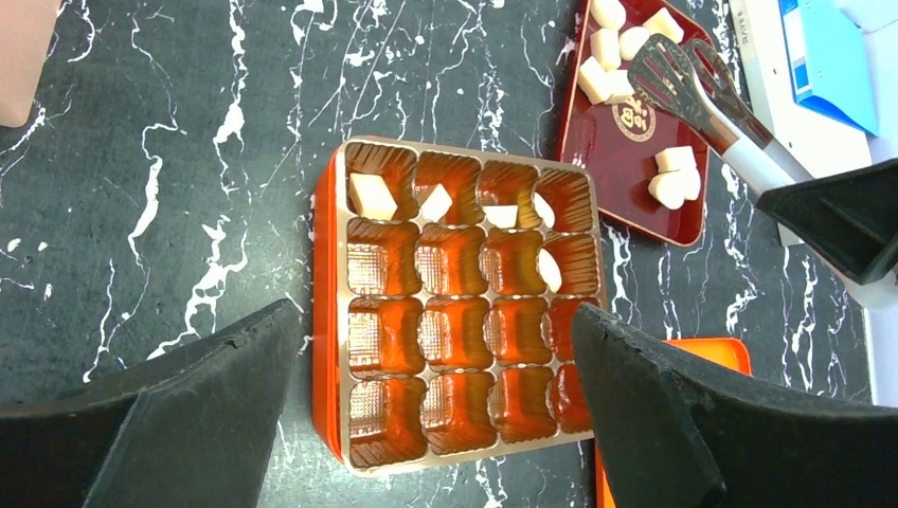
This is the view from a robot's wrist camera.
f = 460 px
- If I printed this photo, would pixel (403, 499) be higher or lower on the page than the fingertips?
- In the photo, pixel (403, 499) appears lower than the fingertips.
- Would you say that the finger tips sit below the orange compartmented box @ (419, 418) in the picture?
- No.
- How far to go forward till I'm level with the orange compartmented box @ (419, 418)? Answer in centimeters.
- That'd be 1.1 cm.
